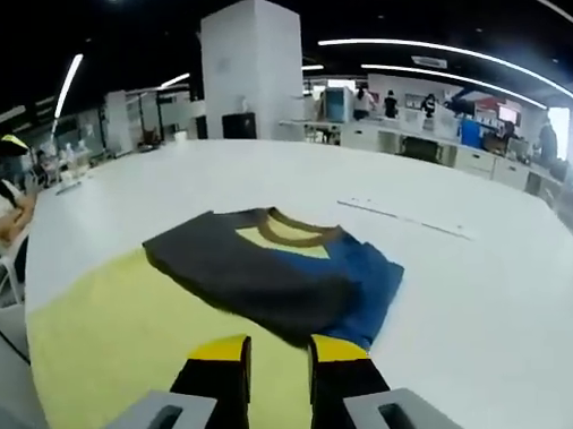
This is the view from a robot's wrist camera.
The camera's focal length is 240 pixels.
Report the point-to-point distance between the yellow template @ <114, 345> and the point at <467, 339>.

The distance from the yellow template @ <114, 345> to the point at <467, 339> is 14.2 inches.

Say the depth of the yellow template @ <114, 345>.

From where the picture was taken, the yellow template @ <114, 345> is about 6.7 inches away.

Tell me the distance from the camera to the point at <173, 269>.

From where the picture was taken, the point at <173, 269> is about 10.8 inches away.

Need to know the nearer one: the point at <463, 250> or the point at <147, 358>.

In the comparison between the point at <463, 250> and the point at <147, 358>, the closer to the camera is the point at <147, 358>.

